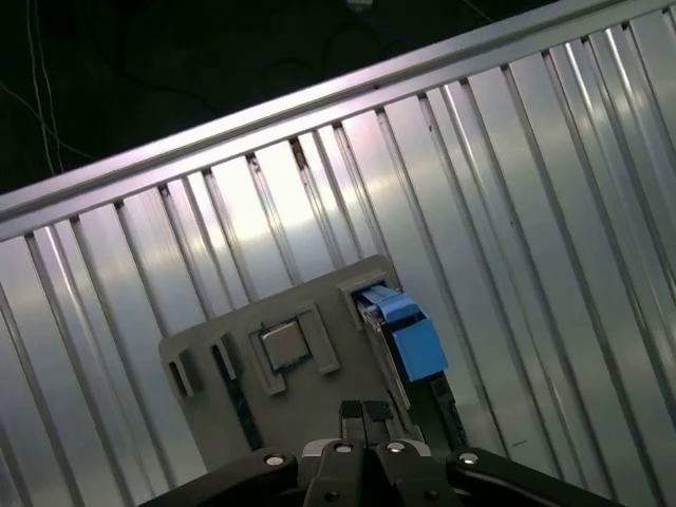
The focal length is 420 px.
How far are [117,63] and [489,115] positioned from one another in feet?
3.833

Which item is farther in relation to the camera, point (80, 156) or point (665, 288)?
point (80, 156)

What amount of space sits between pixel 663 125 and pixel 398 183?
0.253m

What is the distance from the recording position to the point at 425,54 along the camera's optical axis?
0.369m

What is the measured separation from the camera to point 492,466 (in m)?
0.106

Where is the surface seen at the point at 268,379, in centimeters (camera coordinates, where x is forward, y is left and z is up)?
(34.5, 5.5, -10.0)

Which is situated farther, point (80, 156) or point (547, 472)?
point (80, 156)

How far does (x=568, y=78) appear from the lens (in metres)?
0.375

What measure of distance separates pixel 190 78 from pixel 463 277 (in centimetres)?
109.1

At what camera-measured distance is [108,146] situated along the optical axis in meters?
1.164

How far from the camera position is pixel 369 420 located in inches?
5.79

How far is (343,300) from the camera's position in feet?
1.164

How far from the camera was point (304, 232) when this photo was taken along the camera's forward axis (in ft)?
1.195

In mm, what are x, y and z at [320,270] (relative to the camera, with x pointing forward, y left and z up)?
(364, 13, -11)

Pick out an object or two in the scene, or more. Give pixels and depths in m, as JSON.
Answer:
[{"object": "CPU chip", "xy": [280, 345], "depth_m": 0.344}]

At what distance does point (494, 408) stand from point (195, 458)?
0.265 m

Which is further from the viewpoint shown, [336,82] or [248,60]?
[248,60]

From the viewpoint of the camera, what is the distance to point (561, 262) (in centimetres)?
37.4
